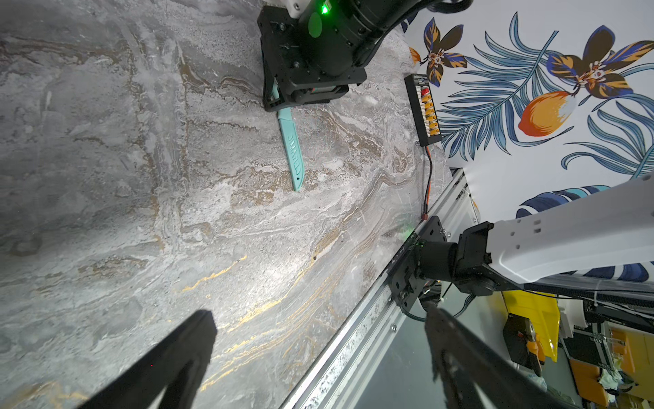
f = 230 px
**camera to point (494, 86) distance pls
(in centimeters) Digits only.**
50.3

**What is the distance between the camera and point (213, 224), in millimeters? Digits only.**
229

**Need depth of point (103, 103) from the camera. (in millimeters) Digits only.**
189

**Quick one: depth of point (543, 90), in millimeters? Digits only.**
455

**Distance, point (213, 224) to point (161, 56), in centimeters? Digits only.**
15.7

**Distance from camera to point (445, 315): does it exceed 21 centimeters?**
No.

